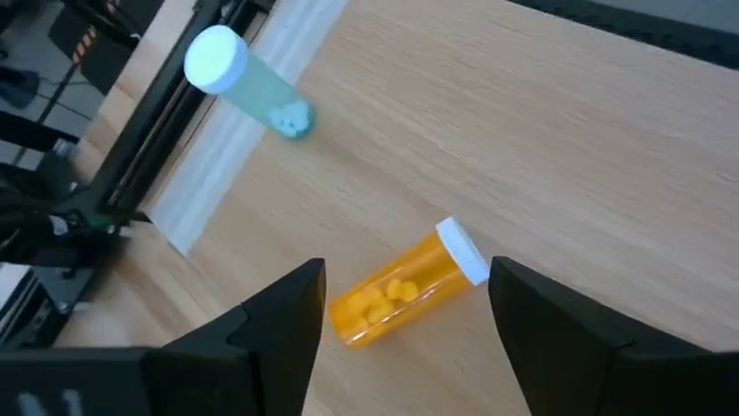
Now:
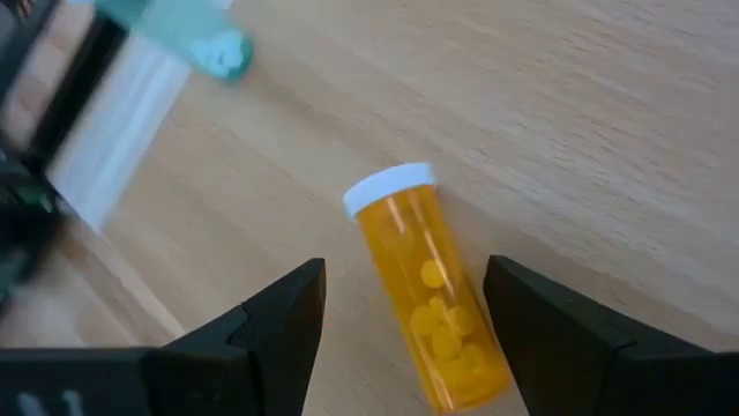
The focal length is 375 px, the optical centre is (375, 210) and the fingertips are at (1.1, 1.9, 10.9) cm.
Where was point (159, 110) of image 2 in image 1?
[240, 158]
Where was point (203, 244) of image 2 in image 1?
[273, 264]
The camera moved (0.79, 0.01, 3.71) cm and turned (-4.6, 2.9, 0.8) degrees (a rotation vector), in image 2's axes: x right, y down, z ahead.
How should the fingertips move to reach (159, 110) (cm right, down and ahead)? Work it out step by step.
Match in image 1: (240, 158)
Lens distortion: small
Corrected for the turn = (240, 158) rotated by (4.6, -2.9, -0.8) degrees = (215, 128)
Parallax in x = 215 − 159 = 56 px
Pixels from centre = 215 − 375 = -160 px
Depth = (focal length × move right − pixels from centre × move ahead) ÷ parallax = (375 × 0.79 − (-160) × 3.71) ÷ 56 = (296.25 − (-593.6)) ÷ 56 = 889.85 ÷ 56 = 15.9 cm
Right of the camera ≈ -9.3 cm
Down from the camera ≈ -4.3 cm
Offset = (right, down, depth) − fingertips = (-9.3, -4.3, 15.9) − (1.1, 1.9, 10.9) = (-10.4, -6.2, 5.0) cm
Between the fingers? no
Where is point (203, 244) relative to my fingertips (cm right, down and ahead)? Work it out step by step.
Match in image 1: (273, 264)
Lens distortion: small
Corrected for the turn = (273, 264) rotated by (4.6, -2.9, -0.8) degrees = (254, 236)
Parallax in x = 254 − 203 = 51 px
Pixels from centre = 254 − 375 = -121 px
Depth = (focal length × move right − pixels from centre × move ahead) ÷ parallax = (375 × 0.79 − (-121) × 3.71) ÷ 51 = (296.25 − (-448.91)) ÷ 51 = 745.16 ÷ 51 = 14.6 cm
Right of the camera = (x − centre x) × depth ÷ focal length = (203 − 375) × 14.6 ÷ 375 = -6.7 cm
Down from the camera = (y − centre y) × depth ÷ focal length = (244 − 210) × 14.6 ÷ 375 = 1.3 cm
Offset = (right, down, depth) − fingertips = (-6.7, 1.3, 14.6) − (1.1, 1.9, 10.9) = (-7.8, -0.6, 3.7) cm
Between the fingers? no
